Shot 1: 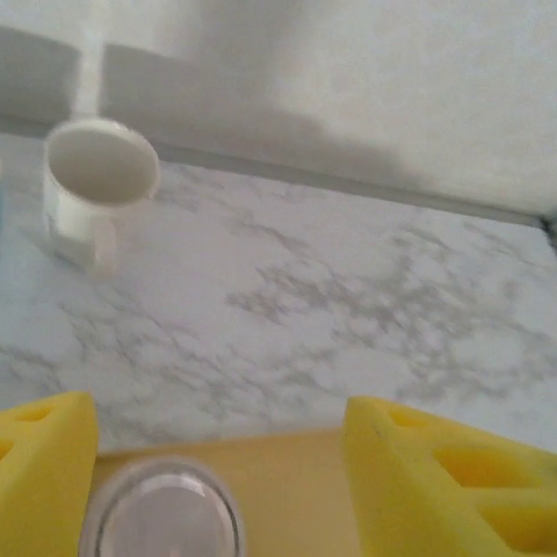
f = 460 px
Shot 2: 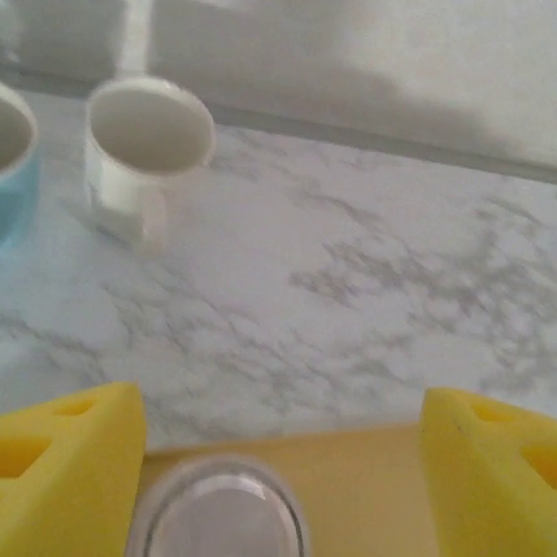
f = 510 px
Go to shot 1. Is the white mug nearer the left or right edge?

Left

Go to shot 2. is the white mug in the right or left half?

Left

